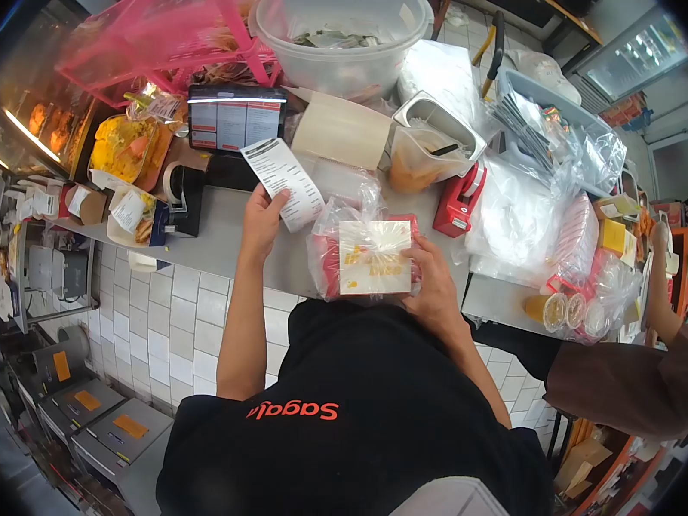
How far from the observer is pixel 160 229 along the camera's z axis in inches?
20.50

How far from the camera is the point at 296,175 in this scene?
0.445m

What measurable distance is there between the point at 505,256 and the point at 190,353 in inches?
68.40

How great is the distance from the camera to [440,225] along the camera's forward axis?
532 mm

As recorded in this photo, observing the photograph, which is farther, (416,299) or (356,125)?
(356,125)

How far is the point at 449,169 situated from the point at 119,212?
688mm

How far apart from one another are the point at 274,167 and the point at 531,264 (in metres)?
0.609

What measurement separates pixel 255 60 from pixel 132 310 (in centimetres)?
185.8

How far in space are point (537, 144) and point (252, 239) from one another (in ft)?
2.097

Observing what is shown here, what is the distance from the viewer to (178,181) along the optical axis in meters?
0.471

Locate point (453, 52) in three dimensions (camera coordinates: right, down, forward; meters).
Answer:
(0.304, -0.558, 0.513)

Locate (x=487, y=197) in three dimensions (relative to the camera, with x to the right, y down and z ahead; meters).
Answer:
(0.302, -0.125, 0.489)

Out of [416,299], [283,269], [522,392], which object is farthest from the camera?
[522,392]

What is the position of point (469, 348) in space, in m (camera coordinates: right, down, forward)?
(0.191, 0.139, 0.355)

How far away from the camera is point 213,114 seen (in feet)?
1.557

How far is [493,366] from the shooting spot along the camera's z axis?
1.403 metres

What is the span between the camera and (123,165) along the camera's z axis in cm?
48.5

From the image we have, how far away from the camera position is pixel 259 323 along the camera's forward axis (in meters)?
0.408

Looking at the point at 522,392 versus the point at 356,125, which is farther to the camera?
the point at 522,392

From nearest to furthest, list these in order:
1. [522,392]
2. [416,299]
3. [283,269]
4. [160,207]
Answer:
[416,299], [160,207], [283,269], [522,392]

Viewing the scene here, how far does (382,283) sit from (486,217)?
290mm

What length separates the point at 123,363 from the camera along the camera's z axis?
4.707 ft

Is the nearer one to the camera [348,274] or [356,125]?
[348,274]
